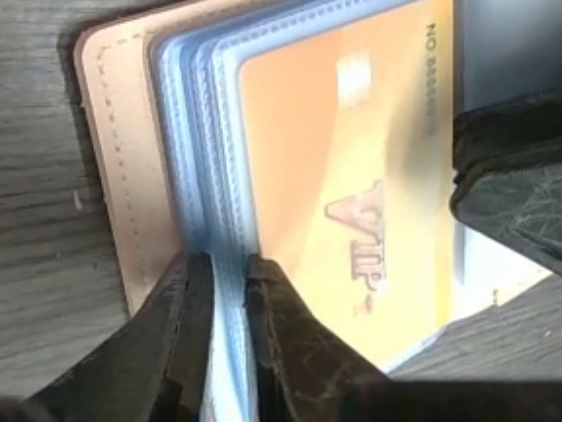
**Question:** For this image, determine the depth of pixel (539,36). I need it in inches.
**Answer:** 6.8 inches or so.

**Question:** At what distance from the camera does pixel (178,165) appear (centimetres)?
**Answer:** It's about 13.8 centimetres away.

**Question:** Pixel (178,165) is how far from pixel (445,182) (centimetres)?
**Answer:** Somewhere around 6.8 centimetres.

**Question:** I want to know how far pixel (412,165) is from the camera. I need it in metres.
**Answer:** It's roughly 0.167 metres from the lens.

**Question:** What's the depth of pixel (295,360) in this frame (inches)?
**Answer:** 3.6 inches, roughly.

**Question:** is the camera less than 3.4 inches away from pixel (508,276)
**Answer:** no

